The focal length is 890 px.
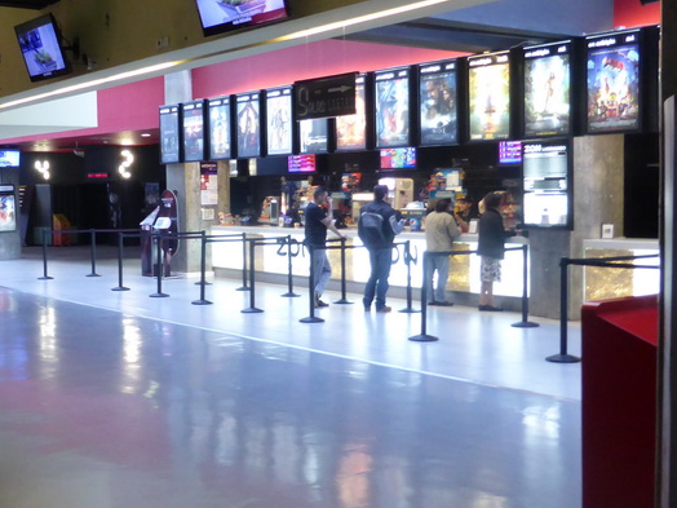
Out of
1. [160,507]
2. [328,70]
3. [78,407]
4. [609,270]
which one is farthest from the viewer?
[328,70]

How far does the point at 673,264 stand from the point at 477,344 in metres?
6.45

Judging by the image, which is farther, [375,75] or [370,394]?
[375,75]

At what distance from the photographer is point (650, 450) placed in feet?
12.8

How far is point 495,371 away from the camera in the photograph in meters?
8.01

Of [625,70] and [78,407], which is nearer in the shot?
[78,407]

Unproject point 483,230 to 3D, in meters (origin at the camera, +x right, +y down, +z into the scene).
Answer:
(1.74, -0.28, 11.05)

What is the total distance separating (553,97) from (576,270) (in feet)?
8.60

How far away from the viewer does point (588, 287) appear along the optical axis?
34.6 ft

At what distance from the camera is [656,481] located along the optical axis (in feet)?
12.0

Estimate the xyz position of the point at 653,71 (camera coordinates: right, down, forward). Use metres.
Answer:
(2.79, -1.63, 8.30)

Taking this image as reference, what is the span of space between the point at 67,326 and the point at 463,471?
691 cm

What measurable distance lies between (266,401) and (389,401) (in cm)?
96

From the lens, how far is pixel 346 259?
47.8ft

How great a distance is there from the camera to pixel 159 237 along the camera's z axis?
13702mm

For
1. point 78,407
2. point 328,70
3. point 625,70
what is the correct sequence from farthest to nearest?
point 328,70 > point 625,70 > point 78,407

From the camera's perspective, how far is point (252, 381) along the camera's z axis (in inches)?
303

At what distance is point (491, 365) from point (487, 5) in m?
4.07

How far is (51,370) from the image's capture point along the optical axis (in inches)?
323

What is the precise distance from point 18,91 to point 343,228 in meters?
6.53

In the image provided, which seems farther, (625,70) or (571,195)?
(571,195)

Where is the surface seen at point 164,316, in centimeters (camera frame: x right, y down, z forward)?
(-233, 83, 1169)

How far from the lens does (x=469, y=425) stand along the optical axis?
628 centimetres
